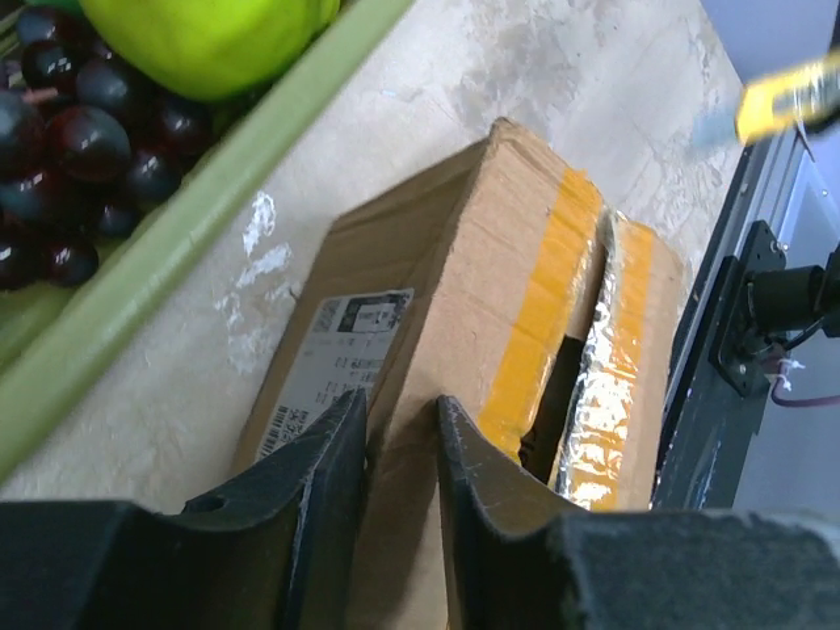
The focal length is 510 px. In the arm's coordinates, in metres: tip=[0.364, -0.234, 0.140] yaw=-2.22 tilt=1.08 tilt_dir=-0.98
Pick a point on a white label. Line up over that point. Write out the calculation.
White label: pixel (343, 353)
Where the gripper would land: (400, 403)
Gap right in the picture: about 0.001 m
Gap up in the picture: about 0.017 m
Picture right, in the arm's axes = (cos(yaw), sin(yaw)) = (cos(-2.22), sin(-2.22)) = (-0.605, -0.797)
Picture up, in the arm's axes = (-sin(yaw), cos(yaw)) = (0.797, -0.605)
Move = gap right * picture right + gap up * picture up = 0.001 * (-0.605, -0.797) + 0.017 * (0.797, -0.605) = (0.013, -0.011) m
New position = tip + move = (0.364, -0.234) + (0.013, -0.011) = (0.377, -0.245) m
Distance to move = sqrt(0.013^2 + (-0.011)^2) = 0.017 m
Lined up before the move (within 0.02 m)? 0.017 < 0.02, so yes
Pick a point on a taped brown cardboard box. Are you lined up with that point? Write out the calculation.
Taped brown cardboard box: pixel (450, 288)
Where the gripper would land: (400, 403)
Gap right in the picture: about 0.012 m
Gap up in the picture: about 0.033 m
Picture right, in the arm's axes = (cos(yaw), sin(yaw)) = (cos(-2.22), sin(-2.22)) = (-0.605, -0.797)
Picture up, in the arm's axes = (-sin(yaw), cos(yaw)) = (0.797, -0.605)
Move = gap right * picture right + gap up * picture up = 0.012 * (-0.605, -0.797) + 0.033 * (0.797, -0.605) = (0.019, -0.030) m
New position = tip + move = (0.364, -0.234) + (0.019, -0.030) = (0.383, -0.264) m
Distance to move = sqrt(0.019^2 + (-0.030)^2) = 0.036 m
Lined up (within 0.02 m)? 0.036 >= 0.02, so no
